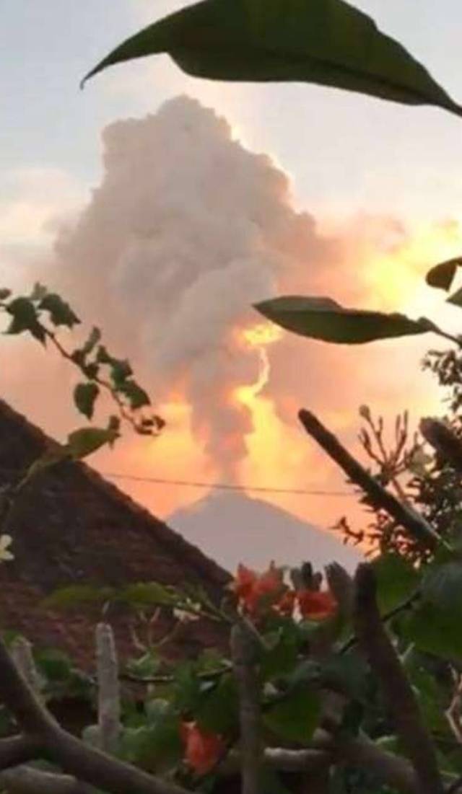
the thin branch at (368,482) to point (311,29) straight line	61 cm
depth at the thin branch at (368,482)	366 cm
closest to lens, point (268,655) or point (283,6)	point (283,6)
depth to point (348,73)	344 cm
